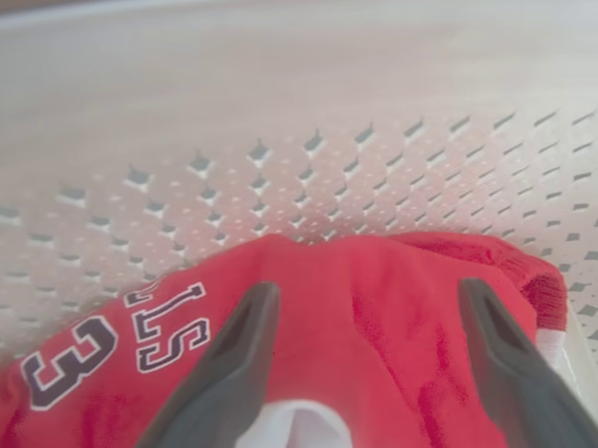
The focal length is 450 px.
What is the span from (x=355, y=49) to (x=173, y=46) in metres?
0.035

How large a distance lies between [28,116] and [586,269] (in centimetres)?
17.8

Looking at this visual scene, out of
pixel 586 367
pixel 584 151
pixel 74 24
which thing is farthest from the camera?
pixel 586 367

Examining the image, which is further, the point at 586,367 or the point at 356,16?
the point at 586,367

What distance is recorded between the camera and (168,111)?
0.104 metres

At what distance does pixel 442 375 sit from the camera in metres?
0.128

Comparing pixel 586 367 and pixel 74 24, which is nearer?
pixel 74 24

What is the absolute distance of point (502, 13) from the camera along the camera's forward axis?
90mm

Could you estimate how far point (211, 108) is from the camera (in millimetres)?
105

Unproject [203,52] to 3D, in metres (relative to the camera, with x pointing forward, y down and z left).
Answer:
(0.091, -0.032, 0.018)

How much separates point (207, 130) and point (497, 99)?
73 mm

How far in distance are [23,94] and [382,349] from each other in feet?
0.347

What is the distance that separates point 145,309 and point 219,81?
0.276 feet

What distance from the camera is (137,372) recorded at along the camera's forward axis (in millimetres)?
143

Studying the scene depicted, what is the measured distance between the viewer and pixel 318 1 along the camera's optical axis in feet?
0.275

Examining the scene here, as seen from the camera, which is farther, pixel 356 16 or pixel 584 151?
pixel 584 151

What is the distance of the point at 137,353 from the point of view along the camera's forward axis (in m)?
0.145

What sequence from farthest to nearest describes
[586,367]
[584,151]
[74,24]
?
[586,367], [584,151], [74,24]

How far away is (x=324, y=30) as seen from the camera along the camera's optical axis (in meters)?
0.090

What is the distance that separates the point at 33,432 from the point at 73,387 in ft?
0.050

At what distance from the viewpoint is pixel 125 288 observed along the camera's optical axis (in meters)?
0.155

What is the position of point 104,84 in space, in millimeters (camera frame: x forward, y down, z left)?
(94, -26, 36)

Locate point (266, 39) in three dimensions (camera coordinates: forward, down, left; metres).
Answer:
(0.091, -0.035, 0.006)
